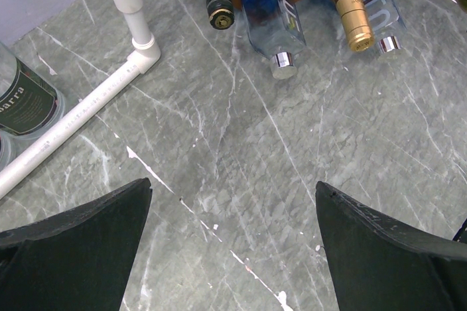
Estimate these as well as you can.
Question: To line the gripper up with the silver cap at (284, 70) along the image's horizontal axis, should it move left or right?
Answer: Right

Question: In image terms, is the needed movement of the bottle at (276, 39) to the left or to the right to align it with the gripper?
Answer: Left

Question: i'm wondering: would 65 cm forward leave the fingertips short of the bottle? (Y/N)
Answer: N

